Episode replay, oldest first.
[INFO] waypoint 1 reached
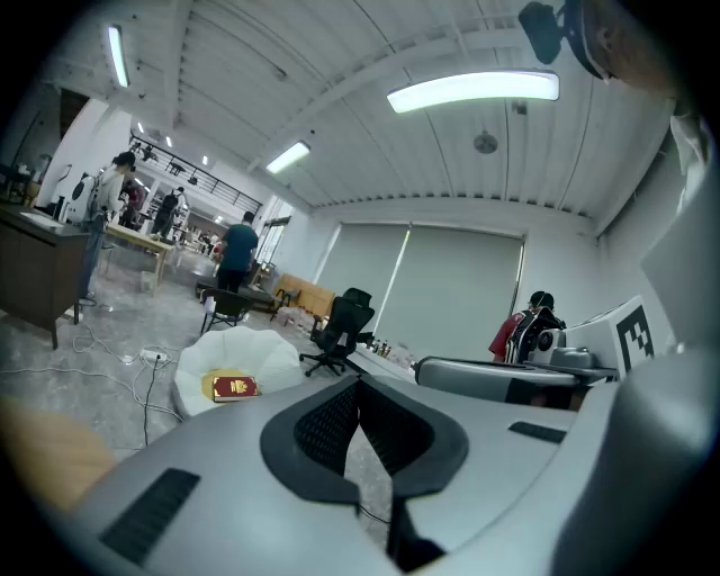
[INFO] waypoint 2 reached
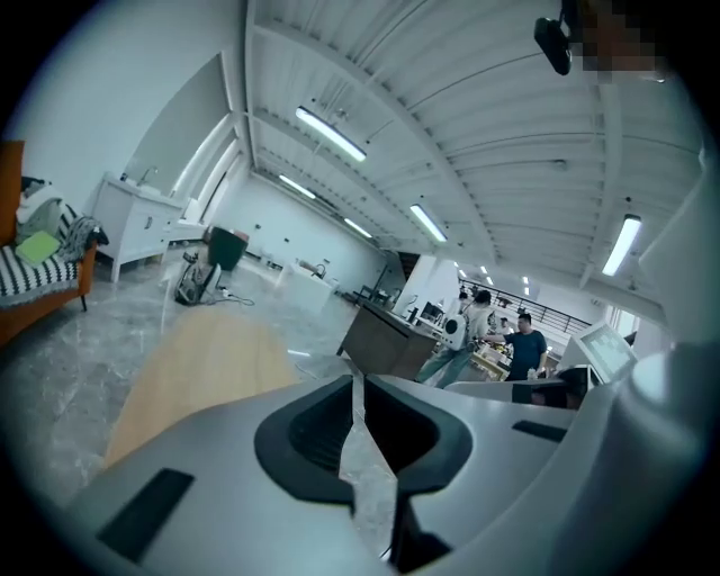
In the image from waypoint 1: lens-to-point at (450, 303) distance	2.1 m
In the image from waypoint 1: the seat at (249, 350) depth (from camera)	1.1 m
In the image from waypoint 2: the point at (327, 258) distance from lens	5.4 m
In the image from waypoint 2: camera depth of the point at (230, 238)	2.3 m
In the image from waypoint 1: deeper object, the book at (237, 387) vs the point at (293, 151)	the point at (293, 151)
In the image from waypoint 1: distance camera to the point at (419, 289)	2.4 m
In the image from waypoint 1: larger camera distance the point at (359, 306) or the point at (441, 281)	the point at (441, 281)
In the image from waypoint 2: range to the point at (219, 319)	0.7 m
